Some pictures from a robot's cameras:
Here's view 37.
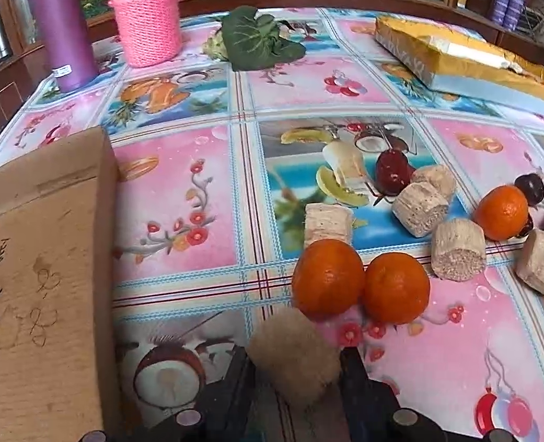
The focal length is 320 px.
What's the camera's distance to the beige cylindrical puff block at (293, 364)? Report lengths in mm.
98 mm

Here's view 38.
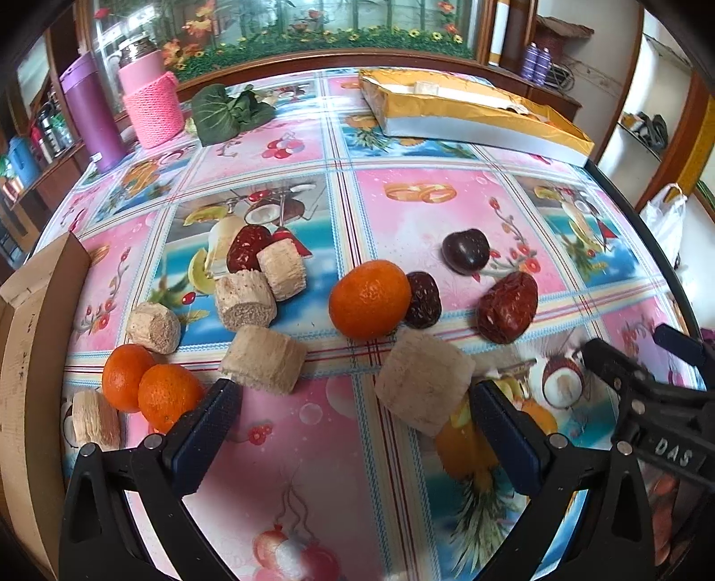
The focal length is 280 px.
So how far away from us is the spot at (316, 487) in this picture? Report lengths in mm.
91 mm

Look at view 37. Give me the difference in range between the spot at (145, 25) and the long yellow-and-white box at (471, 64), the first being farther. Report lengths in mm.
55 mm

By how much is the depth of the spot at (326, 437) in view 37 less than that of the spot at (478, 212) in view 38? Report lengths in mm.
72 mm

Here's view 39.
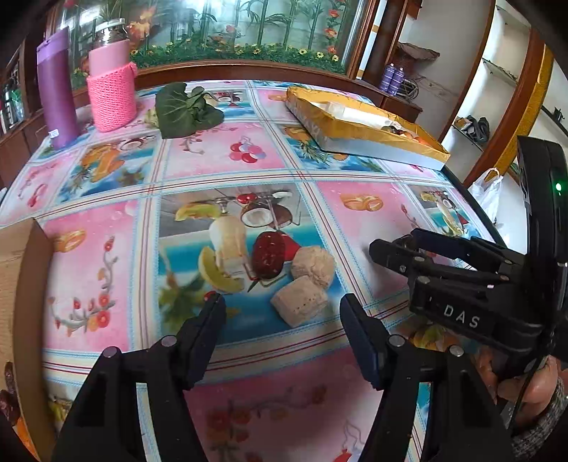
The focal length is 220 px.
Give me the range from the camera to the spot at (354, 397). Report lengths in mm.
101 mm

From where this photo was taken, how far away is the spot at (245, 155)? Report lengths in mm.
224 mm

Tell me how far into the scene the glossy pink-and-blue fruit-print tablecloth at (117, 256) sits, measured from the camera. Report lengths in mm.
127 mm

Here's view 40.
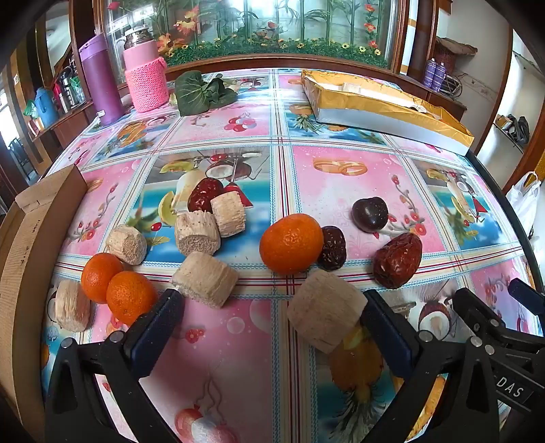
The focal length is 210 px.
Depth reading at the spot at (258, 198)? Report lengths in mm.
159 mm

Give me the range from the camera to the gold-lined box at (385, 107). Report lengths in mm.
200 mm

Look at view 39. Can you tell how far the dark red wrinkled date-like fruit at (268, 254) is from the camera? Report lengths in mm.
133 mm

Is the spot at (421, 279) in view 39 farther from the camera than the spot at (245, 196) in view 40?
No

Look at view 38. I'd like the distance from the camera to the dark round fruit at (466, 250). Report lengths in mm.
134 mm

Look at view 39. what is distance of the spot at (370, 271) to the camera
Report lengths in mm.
162 mm

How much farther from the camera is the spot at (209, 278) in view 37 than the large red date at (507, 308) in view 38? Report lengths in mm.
47 mm

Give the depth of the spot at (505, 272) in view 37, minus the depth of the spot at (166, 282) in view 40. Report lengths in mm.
32 mm

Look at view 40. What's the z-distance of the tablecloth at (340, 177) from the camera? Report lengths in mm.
175 mm

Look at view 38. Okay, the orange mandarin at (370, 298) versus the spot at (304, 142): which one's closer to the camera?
The orange mandarin at (370, 298)

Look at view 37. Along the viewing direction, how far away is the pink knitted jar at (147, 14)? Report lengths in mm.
304 mm

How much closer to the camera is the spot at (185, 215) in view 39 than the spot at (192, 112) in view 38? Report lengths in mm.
59 mm

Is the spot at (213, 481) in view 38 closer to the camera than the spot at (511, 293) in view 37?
Yes

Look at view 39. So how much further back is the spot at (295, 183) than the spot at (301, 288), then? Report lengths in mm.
94 mm

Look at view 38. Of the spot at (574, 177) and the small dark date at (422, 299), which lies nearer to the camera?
The small dark date at (422, 299)

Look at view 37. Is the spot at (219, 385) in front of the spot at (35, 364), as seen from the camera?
Yes

